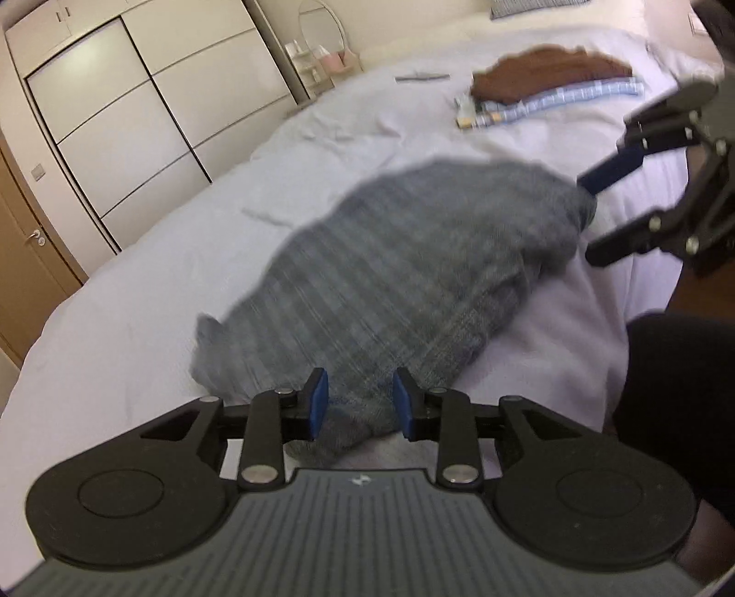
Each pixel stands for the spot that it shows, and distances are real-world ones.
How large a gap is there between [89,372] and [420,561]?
525mm

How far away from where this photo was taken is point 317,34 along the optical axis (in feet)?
5.993

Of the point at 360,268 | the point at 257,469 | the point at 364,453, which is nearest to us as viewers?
the point at 257,469

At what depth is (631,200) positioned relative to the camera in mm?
223

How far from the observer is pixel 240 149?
7.112ft

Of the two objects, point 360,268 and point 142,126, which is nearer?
point 360,268

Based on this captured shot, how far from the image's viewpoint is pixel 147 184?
1.799 m

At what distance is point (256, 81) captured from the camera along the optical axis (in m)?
2.081

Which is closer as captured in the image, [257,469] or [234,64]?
[257,469]

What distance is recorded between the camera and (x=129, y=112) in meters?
1.566

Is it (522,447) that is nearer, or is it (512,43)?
(522,447)

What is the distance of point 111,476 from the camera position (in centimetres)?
4.7

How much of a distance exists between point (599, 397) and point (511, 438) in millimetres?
112

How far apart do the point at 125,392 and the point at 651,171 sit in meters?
0.609

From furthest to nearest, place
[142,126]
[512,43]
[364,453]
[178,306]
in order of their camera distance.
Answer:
1. [142,126]
2. [512,43]
3. [178,306]
4. [364,453]

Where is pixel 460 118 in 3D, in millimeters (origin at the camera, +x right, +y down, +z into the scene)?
(145, -292, 488)

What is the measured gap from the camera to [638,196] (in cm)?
22.8

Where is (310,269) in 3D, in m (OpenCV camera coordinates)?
(-0.042, -0.019, 0.230)

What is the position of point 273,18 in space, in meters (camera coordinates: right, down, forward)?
(-0.775, -2.201, 1.919)

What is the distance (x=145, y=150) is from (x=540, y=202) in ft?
7.857

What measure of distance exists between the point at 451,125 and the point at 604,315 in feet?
1.531

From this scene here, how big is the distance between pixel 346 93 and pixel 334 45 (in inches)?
57.83

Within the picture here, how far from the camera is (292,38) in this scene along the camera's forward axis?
6.507 ft
